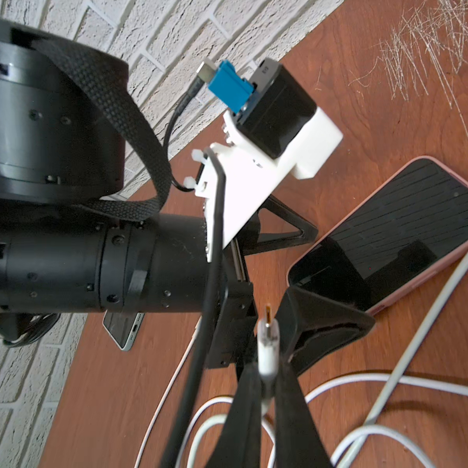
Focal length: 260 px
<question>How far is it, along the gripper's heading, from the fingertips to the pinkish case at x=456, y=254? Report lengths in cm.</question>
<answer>8.3 centimetres</answer>
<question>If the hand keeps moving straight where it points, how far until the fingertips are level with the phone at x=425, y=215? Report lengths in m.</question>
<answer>0.114 metres</answer>
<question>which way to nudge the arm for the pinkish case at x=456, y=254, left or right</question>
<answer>right</answer>
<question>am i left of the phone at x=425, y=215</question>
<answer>yep</answer>
